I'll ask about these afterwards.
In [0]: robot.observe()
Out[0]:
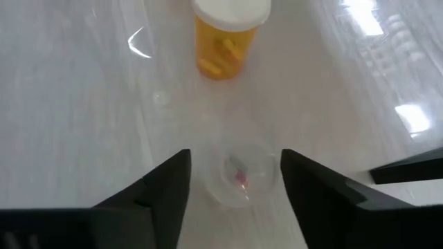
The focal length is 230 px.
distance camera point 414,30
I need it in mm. 218
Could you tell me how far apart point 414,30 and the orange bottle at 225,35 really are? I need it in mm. 215
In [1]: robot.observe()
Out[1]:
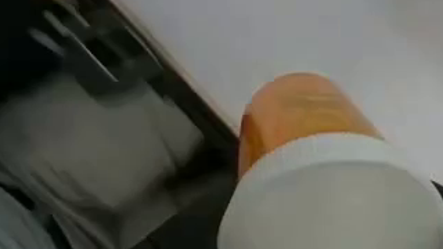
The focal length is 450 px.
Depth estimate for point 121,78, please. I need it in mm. 300
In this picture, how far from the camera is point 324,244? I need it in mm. 81
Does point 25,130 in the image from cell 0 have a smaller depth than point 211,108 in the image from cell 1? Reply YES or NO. YES
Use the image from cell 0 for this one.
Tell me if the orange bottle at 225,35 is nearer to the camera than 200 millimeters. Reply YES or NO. YES
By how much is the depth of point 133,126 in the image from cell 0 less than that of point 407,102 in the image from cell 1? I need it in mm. 91
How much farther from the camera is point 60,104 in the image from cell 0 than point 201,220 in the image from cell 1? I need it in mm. 79
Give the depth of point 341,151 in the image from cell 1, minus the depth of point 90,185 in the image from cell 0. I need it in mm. -67
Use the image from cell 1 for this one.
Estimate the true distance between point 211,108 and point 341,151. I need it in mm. 251
